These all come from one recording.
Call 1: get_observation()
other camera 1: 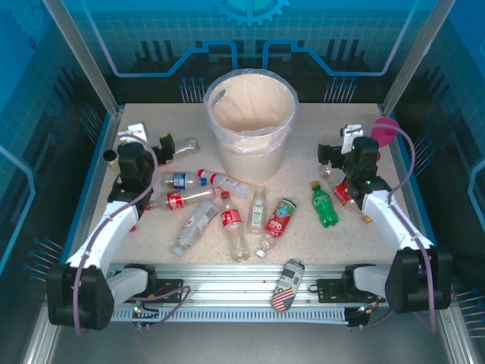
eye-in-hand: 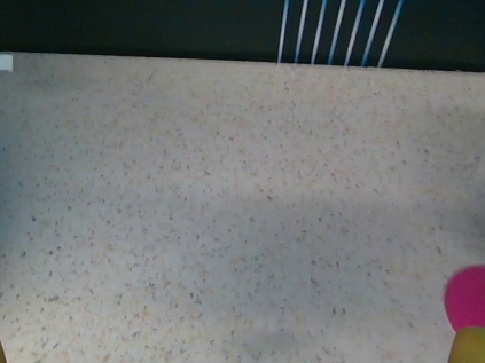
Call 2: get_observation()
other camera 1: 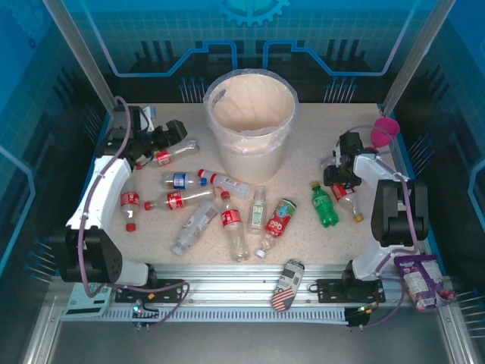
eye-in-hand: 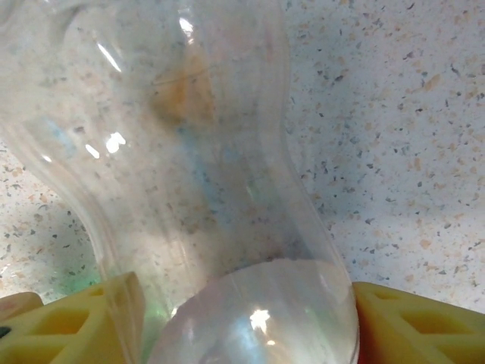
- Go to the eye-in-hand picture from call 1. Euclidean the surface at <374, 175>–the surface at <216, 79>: 18.7 cm
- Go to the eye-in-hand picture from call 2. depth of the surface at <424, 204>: 12.7 cm
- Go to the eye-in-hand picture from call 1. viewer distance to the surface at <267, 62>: 48.8 cm
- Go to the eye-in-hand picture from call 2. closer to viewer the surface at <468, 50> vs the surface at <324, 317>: the surface at <324, 317>
